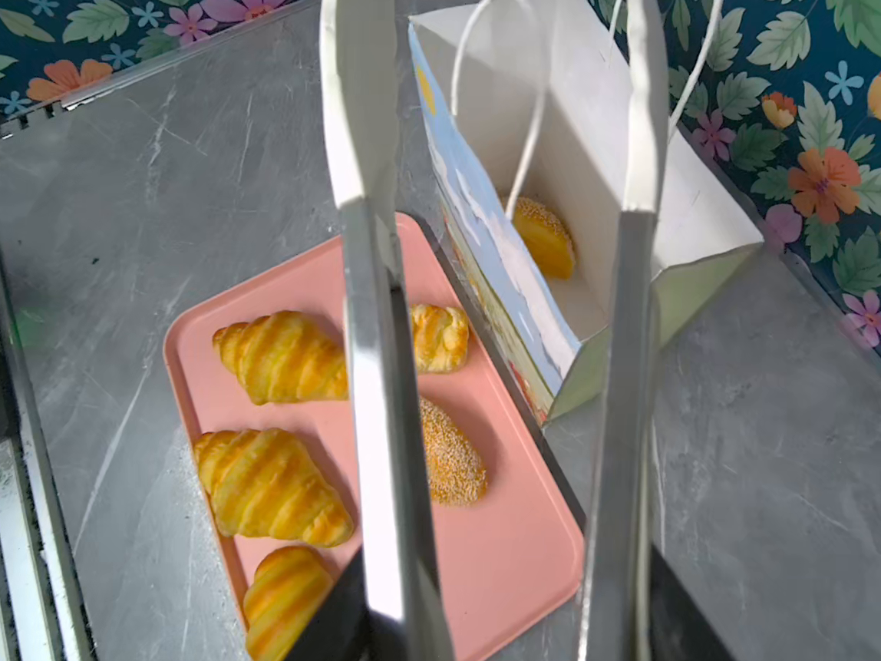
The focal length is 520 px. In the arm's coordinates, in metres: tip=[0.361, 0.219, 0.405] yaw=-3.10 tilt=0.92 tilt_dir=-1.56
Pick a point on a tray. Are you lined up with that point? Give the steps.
Tray: at (510, 546)
Where the gripper would land if lowered vertically: (478, 543)
Offset right in the image ≈ 0.028 m
Offset up in the image ≈ -0.002 m
Image right, in the arm's axes = (cos(yaw), sin(yaw)) = (cos(-3.10), sin(-3.10)) = (-0.999, -0.042)
Image up, in the arm's axes = (-sin(yaw), cos(yaw)) = (0.042, -0.999)
Move = offset right · image right + offset up · image up = 0.028 · (-0.999, -0.042) + (-0.002) · (0.042, -0.999) = (-0.028, 0.001) m
Target = tip + move = (0.361, 0.219) + (-0.028, 0.001) = (0.333, 0.220) m
Length of the move = √((-0.028)² + 0.001²) = 0.028 m
Lined up (within 0.02 m)? 0.028 ≥ 0.02, so no
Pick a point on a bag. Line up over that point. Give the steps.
Bag: at (546, 332)
Where the gripper would land if lowered vertically: (478, 543)
Offset right in the image ≈ 0.035 m
Offset up in the image ≈ 0.101 m
Image right, in the arm's axes = (cos(yaw), sin(yaw)) = (cos(-3.10), sin(-3.10)) = (-0.999, -0.042)
Image up, in the arm's axes = (-sin(yaw), cos(yaw)) = (0.042, -0.999)
Move = offset right · image right + offset up · image up = 0.035 · (-0.999, -0.042) + 0.101 · (0.042, -0.999) = (-0.031, -0.102) m
Target = tip + move = (0.361, 0.219) + (-0.031, -0.102) = (0.330, 0.117) m
Length of the move = √((-0.031)² + (-0.102)²) = 0.107 m
Lined up already (within 0.02 m)? 0.107 ≥ 0.02, so no
